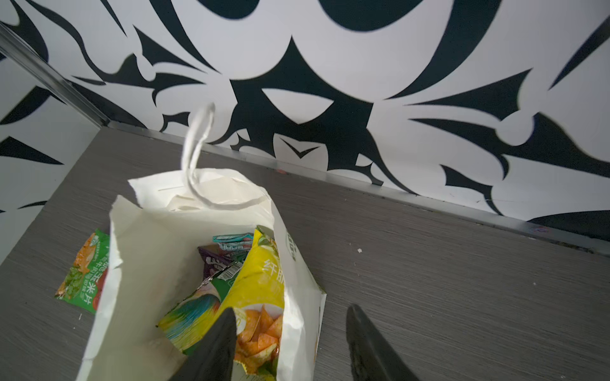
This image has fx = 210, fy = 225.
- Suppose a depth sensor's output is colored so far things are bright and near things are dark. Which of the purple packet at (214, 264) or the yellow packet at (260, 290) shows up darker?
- the yellow packet
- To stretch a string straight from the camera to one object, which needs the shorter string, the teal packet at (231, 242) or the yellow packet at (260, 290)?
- the yellow packet
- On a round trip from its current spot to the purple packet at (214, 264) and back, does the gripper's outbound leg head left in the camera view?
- yes
